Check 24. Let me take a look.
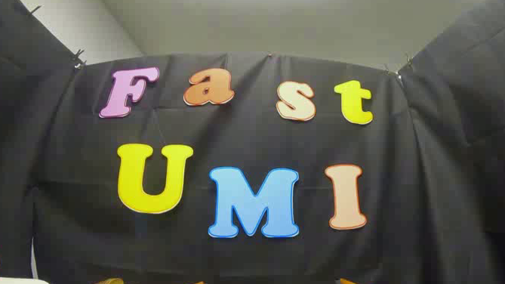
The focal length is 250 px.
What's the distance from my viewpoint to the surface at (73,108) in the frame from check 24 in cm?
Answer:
Around 102.7 cm
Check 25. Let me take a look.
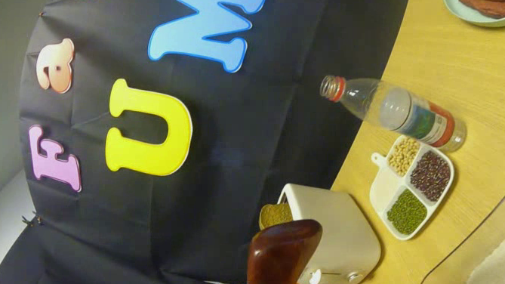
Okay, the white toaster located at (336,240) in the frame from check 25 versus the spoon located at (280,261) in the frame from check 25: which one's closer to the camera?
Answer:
The spoon
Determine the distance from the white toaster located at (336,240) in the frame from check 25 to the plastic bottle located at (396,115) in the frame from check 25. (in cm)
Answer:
Around 23.0 cm
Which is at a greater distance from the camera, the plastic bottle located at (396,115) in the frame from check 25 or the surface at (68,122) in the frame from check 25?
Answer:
The surface at (68,122) in the frame from check 25
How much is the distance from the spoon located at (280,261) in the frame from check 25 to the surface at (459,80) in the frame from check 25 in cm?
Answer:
Around 41.2 cm
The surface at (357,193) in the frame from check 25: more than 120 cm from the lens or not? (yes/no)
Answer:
No
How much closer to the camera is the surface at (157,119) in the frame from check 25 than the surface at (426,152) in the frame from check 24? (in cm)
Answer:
14.3 cm
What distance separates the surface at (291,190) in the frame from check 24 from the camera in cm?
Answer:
Around 92.8 cm
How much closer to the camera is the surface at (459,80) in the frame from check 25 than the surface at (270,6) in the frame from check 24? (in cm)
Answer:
179.9 cm
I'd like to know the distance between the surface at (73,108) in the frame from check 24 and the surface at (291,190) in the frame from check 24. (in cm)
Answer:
Around 120.4 cm
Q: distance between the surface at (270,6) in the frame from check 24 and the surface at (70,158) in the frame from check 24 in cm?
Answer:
Around 220.9 cm
